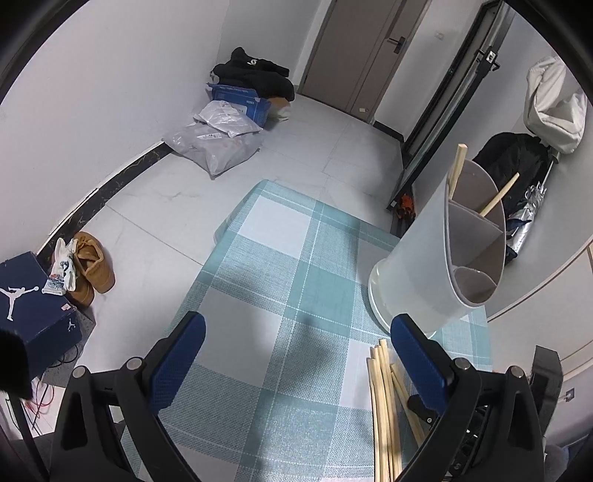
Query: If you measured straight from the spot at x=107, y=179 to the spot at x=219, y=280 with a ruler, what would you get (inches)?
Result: 33.3 inches.
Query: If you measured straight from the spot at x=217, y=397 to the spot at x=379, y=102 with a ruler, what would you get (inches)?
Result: 100.0 inches.
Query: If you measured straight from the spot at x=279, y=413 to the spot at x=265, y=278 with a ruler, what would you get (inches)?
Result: 5.1 inches.
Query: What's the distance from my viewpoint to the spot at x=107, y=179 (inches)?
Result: 24.8 inches.
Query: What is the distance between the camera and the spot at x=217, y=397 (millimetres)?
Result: 148 millimetres.
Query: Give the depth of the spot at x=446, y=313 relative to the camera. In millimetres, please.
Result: 168 millimetres.
